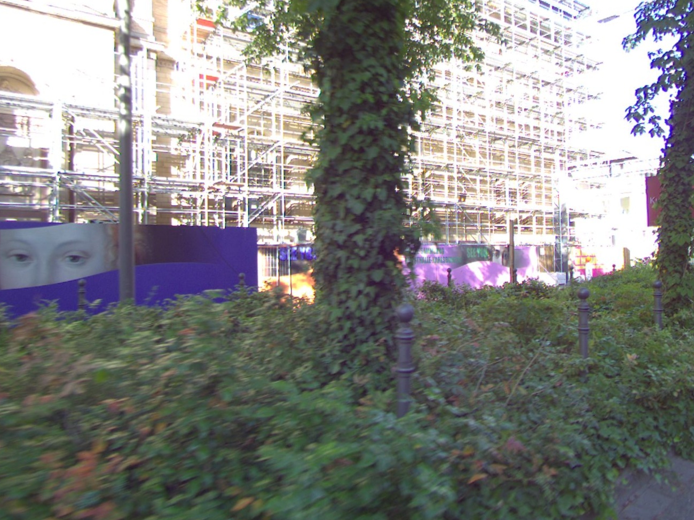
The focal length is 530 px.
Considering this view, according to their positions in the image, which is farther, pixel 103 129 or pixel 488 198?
pixel 488 198

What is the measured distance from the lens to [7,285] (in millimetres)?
7373

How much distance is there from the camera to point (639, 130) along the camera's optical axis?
783 cm

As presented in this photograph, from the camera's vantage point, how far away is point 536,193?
116 feet

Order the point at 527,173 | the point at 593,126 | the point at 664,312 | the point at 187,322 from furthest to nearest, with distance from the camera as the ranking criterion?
1. the point at 593,126
2. the point at 527,173
3. the point at 664,312
4. the point at 187,322

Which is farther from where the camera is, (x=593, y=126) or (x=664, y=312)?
(x=593, y=126)

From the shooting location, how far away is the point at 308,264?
386cm

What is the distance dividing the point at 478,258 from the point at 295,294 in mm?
17851

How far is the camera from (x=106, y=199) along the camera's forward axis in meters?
17.9

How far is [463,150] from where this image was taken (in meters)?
29.7

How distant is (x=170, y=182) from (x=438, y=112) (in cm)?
1620

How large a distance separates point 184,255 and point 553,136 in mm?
26984

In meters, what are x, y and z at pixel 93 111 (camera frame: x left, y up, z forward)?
(8.04, 4.54, 16.60)

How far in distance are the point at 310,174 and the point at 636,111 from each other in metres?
5.52

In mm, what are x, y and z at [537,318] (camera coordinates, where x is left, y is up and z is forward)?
(-2188, -649, 6147)

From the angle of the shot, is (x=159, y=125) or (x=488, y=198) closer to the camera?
(x=159, y=125)

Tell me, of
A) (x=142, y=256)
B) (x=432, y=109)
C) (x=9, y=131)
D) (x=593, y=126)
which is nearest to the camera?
(x=432, y=109)

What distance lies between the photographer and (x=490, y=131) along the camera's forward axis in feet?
96.9

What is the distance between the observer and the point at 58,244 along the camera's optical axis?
7.77 meters

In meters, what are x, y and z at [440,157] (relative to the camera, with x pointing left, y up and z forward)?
(-5.25, 5.56, 29.75)

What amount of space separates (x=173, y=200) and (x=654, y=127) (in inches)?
694

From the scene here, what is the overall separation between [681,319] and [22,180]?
1864 centimetres

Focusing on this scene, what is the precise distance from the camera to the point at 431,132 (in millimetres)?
28408
